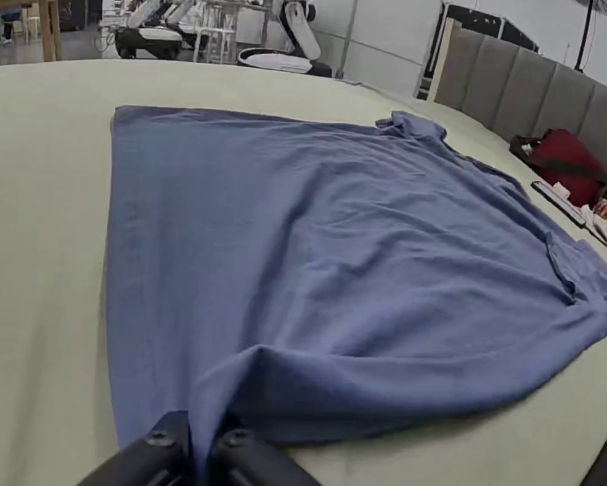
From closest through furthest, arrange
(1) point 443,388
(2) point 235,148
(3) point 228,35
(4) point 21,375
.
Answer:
(4) point 21,375 < (1) point 443,388 < (2) point 235,148 < (3) point 228,35

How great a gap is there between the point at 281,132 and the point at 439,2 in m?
2.85

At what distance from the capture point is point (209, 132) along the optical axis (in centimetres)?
38.9

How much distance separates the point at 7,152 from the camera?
26.7 centimetres

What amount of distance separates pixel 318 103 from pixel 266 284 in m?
0.61

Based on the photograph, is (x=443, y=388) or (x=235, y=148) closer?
(x=443, y=388)

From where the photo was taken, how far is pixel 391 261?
0.24 m

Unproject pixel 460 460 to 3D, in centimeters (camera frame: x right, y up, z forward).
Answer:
(9.4, -11.2, 15.9)

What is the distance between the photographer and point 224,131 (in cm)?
40.1

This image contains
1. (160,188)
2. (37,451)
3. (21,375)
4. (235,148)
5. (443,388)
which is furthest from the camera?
(235,148)

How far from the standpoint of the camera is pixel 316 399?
13.6 cm

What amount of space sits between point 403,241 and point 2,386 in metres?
0.27

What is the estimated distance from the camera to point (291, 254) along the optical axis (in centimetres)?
22.6

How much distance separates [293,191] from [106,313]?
195mm

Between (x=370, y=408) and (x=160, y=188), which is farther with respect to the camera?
(x=160, y=188)

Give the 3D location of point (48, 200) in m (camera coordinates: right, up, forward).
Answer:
(-0.194, 0.037, 0.220)

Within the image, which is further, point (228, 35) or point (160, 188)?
point (228, 35)

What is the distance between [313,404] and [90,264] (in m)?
0.15

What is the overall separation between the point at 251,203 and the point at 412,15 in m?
3.15

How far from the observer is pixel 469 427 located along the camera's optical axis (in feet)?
0.56

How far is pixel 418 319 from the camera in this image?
20.0 centimetres

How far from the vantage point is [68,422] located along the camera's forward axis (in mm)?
107

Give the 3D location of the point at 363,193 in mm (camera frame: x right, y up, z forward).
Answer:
(55, 44, 319)
